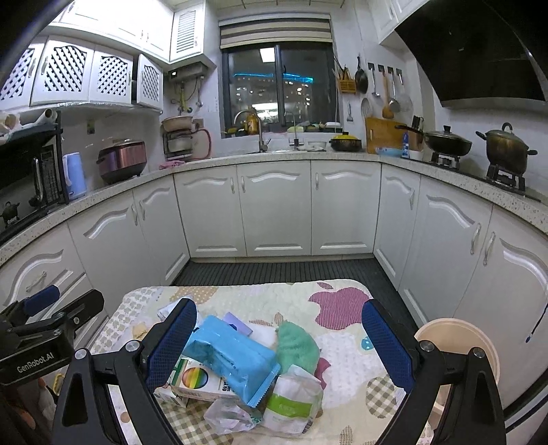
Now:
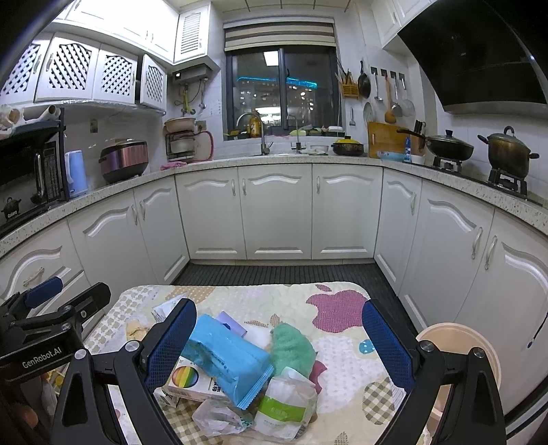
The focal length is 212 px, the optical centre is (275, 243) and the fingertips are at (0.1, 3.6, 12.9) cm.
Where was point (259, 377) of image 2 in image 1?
[267, 375]
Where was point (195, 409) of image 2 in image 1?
[206, 409]
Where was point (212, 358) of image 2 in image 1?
[221, 359]
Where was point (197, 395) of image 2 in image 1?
[207, 395]
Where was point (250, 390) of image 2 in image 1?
[259, 388]
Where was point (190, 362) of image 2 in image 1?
[199, 363]
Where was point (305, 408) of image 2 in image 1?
[311, 404]
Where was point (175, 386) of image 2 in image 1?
[186, 388]
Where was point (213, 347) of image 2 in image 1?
[221, 348]
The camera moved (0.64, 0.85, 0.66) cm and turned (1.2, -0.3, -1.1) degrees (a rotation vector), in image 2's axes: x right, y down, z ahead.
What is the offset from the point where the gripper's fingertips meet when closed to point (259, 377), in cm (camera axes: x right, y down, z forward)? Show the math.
In image 1: (267, 375)
Lens distortion: too large to triangulate
Depth by eye ≈ 20.5 cm
Right of the camera ≈ -1.9 cm
Down from the camera ≈ 15.1 cm
Offset = (right, down, depth) − fingertips = (-1.9, 15.1, 20.5) − (0.1, 3.6, 12.9) = (-2.0, 11.5, 7.6) cm
Between the fingers? no
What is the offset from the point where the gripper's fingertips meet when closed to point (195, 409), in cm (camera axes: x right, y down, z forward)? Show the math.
In image 1: (206, 409)
Lens distortion: too large to triangulate
Depth by eye ≈ 20.3 cm
Right of the camera ≈ -10.7 cm
Down from the camera ≈ 22.3 cm
Offset = (right, down, depth) − fingertips = (-10.7, 22.3, 20.3) − (0.1, 3.6, 12.9) = (-10.8, 18.7, 7.4) cm
Between the fingers? no
